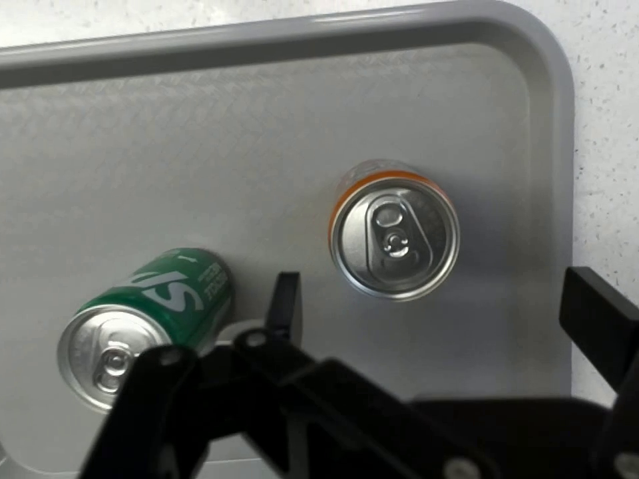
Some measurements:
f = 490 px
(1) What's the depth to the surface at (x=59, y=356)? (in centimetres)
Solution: 22.3 centimetres.
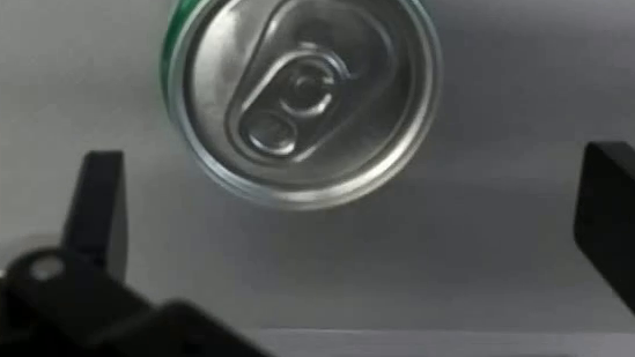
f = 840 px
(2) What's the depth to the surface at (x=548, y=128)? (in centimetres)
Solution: 29.8 centimetres.
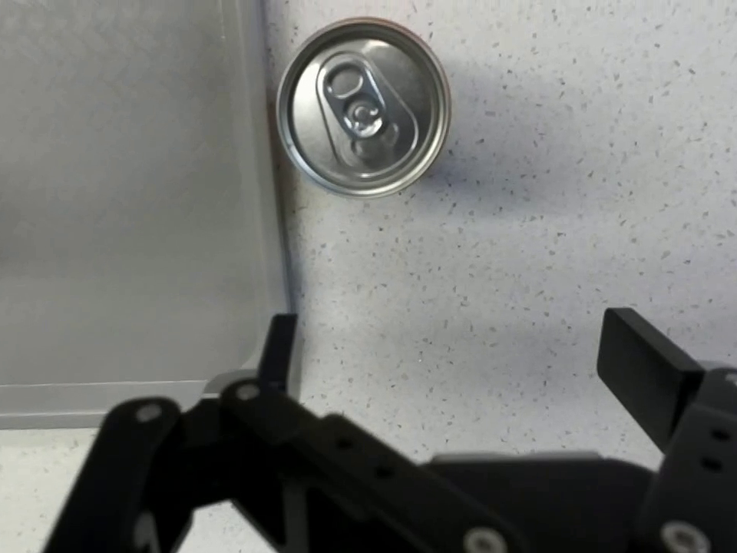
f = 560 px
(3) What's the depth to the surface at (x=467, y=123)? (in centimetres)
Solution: 27.4 centimetres.
